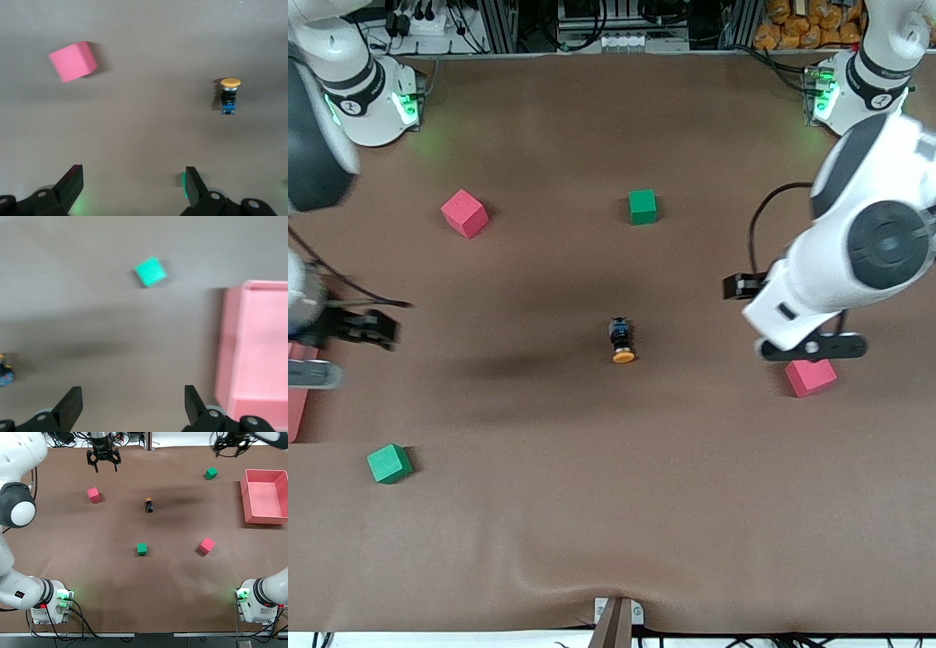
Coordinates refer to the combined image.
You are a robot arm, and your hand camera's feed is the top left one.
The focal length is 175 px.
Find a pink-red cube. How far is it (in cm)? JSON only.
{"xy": [72, 60], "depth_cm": 32.8}
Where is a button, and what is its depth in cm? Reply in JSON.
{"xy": [230, 95], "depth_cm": 38.8}
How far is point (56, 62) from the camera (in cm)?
32.9
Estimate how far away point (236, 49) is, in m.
0.377
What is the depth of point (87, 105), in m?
0.434
